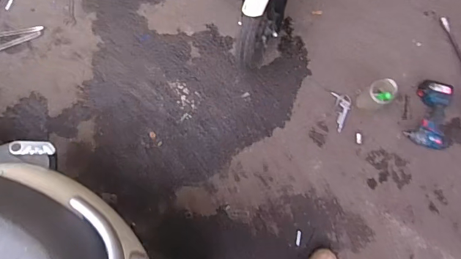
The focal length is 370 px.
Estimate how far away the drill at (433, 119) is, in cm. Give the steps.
Opposite edges: (442, 82), (425, 147)
Actual size: about 26.5 cm
Size in pixels = sqrt((442 - 425)^2 + (147 - 82)^2) = 67 px
Depth = focal length * actual size / size in pixels = 370 * 26.5 / 67 = 146.3 cm
